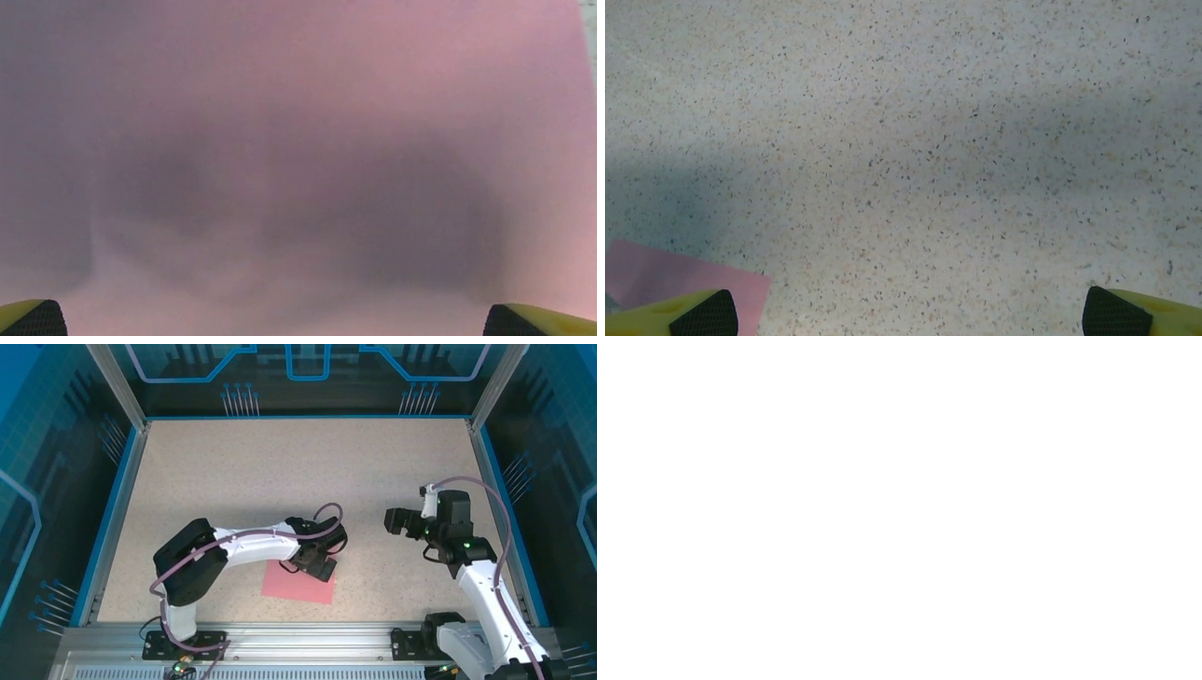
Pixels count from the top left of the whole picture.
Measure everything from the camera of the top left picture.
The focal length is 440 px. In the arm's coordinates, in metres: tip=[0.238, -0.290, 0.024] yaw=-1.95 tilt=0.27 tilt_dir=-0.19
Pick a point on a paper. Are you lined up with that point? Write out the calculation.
Paper: at (267, 97)
Spot straight below the gripper: (275, 292)
Gap right in the image: about -0.003 m
Gap up in the image: about 0.047 m
Image right, in the arm's axes = (cos(yaw), sin(yaw)) = (cos(-1.95), sin(-1.95)) = (-0.370, -0.929)
Image up, in the arm's axes = (-sin(yaw), cos(yaw)) = (0.929, -0.370)
Move = gap right * image right + gap up * image up = -0.003 * (-0.370, -0.929) + 0.047 * (0.929, -0.370) = (0.045, -0.015) m
New position = tip + move = (0.238, -0.290) + (0.045, -0.015) = (0.283, -0.305) m
Length of the move = sqrt(0.045^2 + (-0.015)^2) = 0.047 m
Lined up (within 0.02 m)? 0.047 >= 0.02, so no
